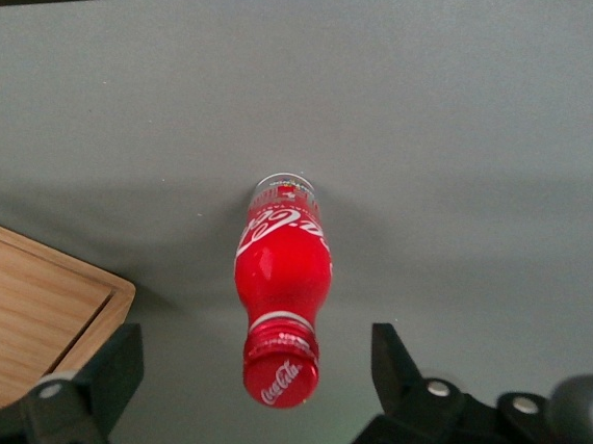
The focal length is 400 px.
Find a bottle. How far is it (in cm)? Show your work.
Location: (283, 254)
Endpoints: (237, 291), (328, 291)
Size in the image = 328 − 237 = 91 px
True size ≈ 4.4 cm
Distance = focal length × true size / size in the image = 400 × 4.4 / 91 = 19.3 cm
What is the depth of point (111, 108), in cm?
29.3
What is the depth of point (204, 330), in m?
0.352
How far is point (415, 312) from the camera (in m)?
0.347
